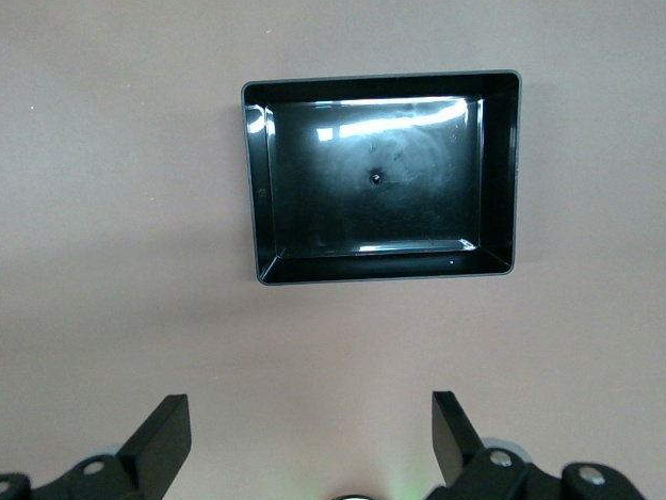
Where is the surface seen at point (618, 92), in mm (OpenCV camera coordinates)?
(388, -214, 550)

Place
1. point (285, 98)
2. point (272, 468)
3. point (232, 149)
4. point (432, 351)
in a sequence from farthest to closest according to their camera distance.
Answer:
point (272, 468)
point (432, 351)
point (232, 149)
point (285, 98)

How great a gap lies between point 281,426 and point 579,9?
73.8 cm

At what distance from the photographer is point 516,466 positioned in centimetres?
10.0

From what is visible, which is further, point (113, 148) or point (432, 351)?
point (432, 351)

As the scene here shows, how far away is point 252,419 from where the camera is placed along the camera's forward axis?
26.17 inches

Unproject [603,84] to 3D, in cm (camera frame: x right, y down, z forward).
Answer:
(36.7, -22.4, 54.8)

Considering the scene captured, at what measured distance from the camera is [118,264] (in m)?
0.614

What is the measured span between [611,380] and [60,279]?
0.866m

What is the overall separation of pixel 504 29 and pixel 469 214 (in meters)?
0.249

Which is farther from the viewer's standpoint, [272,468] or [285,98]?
[272,468]

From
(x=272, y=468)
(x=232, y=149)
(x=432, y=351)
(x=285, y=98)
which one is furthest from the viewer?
(x=272, y=468)

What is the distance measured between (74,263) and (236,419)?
0.346 metres

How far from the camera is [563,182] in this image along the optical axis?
0.579 metres

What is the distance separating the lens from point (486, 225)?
0.575 metres

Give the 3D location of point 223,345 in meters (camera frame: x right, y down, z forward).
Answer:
(-0.170, 0.148, 0.640)

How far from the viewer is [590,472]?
0.307 ft

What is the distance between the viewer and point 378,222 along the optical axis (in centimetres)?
59.6

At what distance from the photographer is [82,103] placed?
567mm

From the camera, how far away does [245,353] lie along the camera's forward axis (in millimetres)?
642

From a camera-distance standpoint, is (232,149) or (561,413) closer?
(232,149)

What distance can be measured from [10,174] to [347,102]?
1.608 feet

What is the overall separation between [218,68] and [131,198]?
8.72 inches
